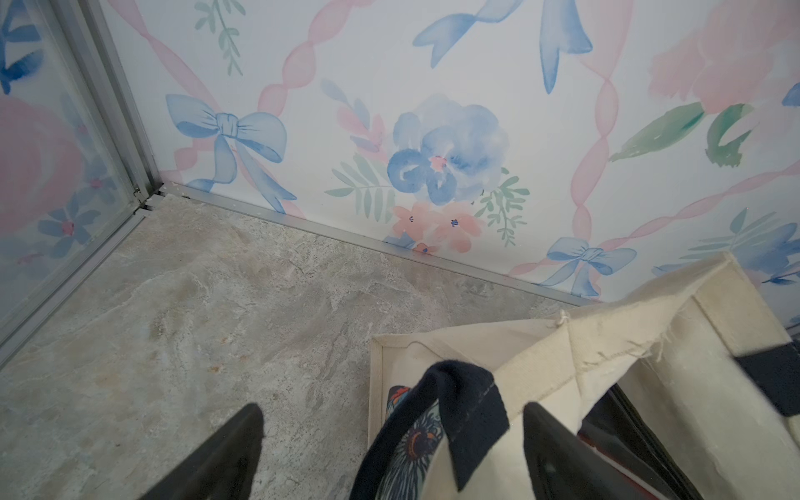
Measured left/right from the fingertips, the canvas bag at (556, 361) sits 3.3 inches right.
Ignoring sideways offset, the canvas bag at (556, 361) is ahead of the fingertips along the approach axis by 1.7 inches.
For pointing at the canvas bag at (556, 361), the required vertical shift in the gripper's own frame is down.
